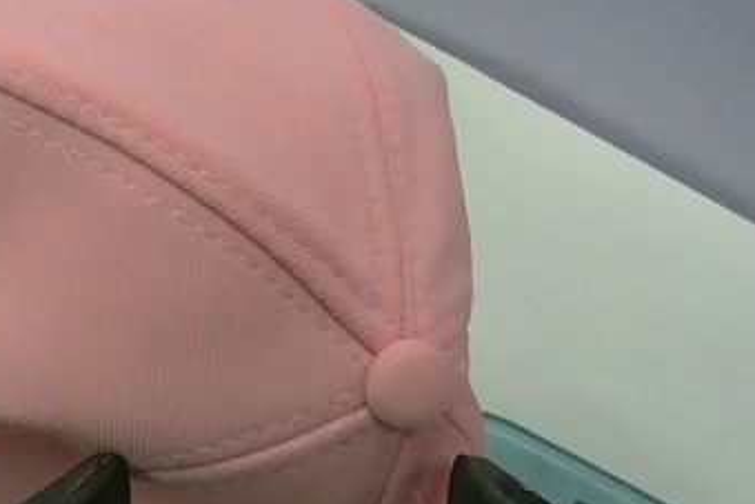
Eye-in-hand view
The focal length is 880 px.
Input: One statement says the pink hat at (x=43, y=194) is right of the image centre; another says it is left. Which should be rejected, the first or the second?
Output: the first
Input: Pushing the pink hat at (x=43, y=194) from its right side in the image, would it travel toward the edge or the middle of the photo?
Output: the edge
